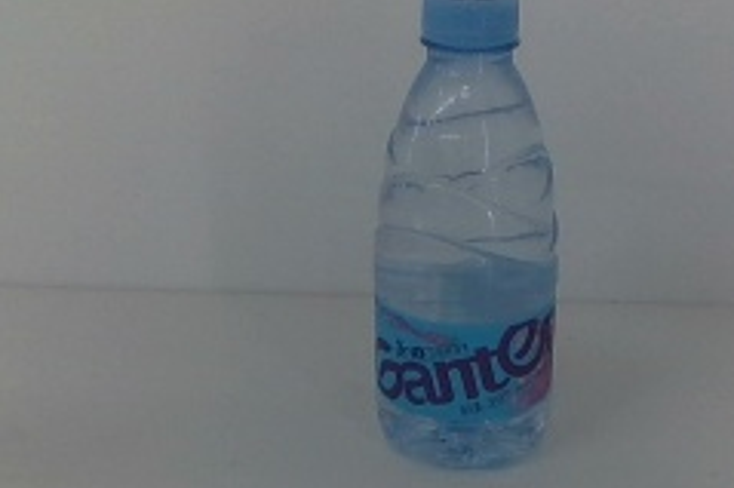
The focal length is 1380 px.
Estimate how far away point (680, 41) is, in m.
0.592
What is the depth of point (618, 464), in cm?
52.2
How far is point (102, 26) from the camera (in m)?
0.594
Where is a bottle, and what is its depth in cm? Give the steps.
Position in the image: (468, 234)
Opposite edges: (379, 227), (554, 227)
Size in the image = 554 - 379 = 175 px
Actual size: about 6.2 cm
Depth = focal length * actual size / size in the image = 1380 * 6.2 / 175 = 48.9 cm
